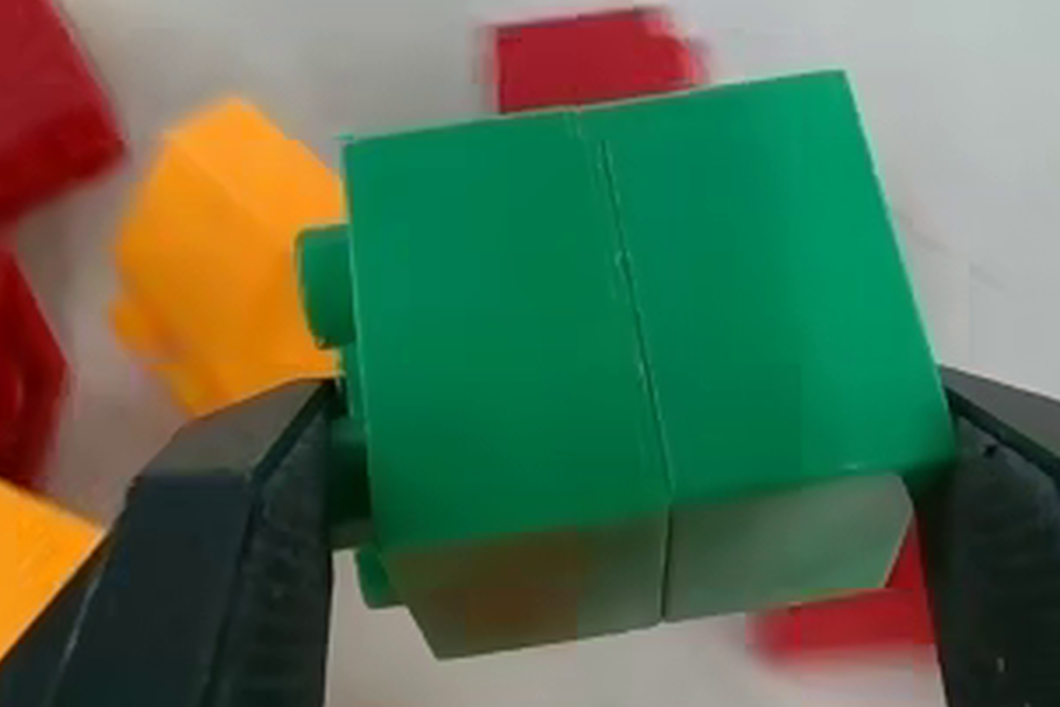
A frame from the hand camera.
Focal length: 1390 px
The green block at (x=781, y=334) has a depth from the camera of 9.5 centimetres.
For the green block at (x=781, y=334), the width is 1.9 centimetres.
